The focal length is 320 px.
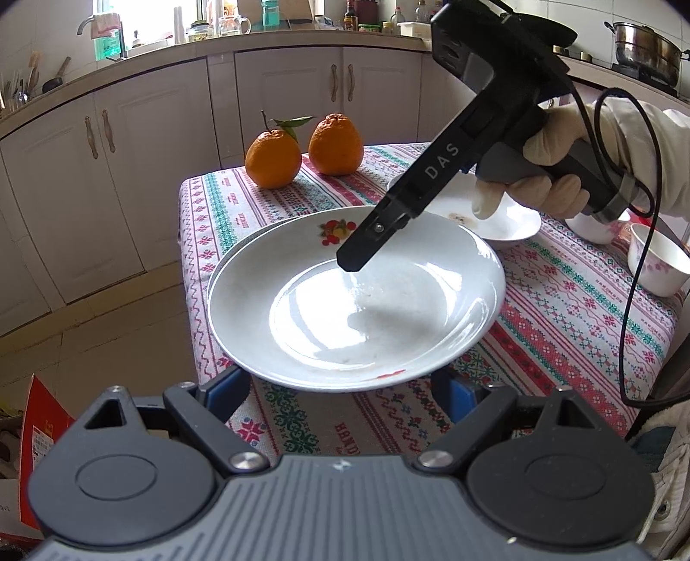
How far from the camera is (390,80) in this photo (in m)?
1.063

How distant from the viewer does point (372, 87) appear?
1053 millimetres

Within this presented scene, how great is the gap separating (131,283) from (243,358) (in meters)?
1.156

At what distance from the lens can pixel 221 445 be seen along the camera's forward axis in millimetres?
67

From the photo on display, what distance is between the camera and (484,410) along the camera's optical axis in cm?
7.9

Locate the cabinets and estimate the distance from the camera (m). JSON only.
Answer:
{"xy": [173, 142], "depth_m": 0.840}

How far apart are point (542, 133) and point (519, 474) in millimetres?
190

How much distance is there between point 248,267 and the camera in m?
0.206

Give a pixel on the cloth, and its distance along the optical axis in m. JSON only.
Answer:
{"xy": [561, 310], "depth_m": 0.241}

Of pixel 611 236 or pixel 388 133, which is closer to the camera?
pixel 611 236

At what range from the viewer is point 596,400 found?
0.169 meters

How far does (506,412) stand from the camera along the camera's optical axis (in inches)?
3.07

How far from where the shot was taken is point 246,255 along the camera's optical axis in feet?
0.685

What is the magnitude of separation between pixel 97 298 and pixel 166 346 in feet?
1.274

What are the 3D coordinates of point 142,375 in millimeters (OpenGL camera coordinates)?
(-617, -264, -838)

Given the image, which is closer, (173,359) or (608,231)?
(608,231)

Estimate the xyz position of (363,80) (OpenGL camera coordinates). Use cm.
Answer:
(8.4, 78.5, -101.9)

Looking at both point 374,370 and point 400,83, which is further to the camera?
point 400,83

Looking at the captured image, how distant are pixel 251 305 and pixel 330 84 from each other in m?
1.080
